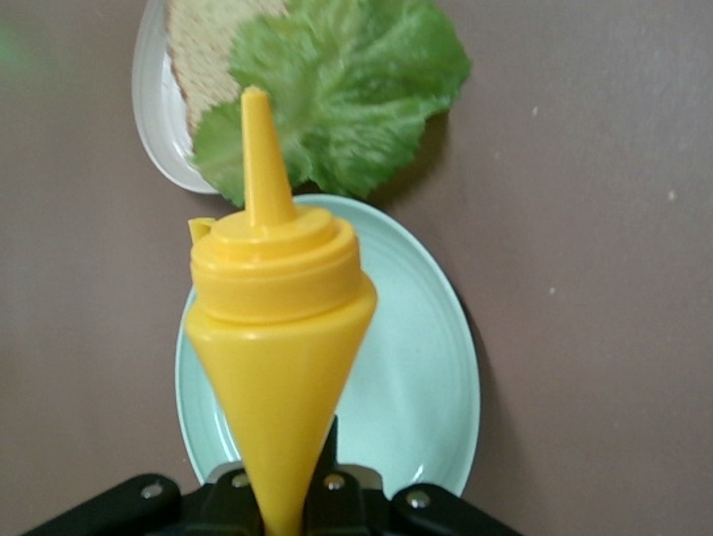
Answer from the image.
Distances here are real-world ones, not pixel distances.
From pixel (553, 397) to pixel (386, 470) it is 0.094 m.
The direct distance between pixel (316, 374) and pixel (21, 171) works out to 0.531 m.
Looking at pixel (316, 374) and pixel (553, 397), the one further back is pixel (553, 397).
Pixel (21, 171) is at a depth of 0.507 m.
From the viewpoint of this photo, pixel (29, 289) is 0.482 m away.
Pixel (386, 470) lies at roughly 0.267 m from the camera.
The picture puts pixel (529, 447) at a depth of 0.235 m.
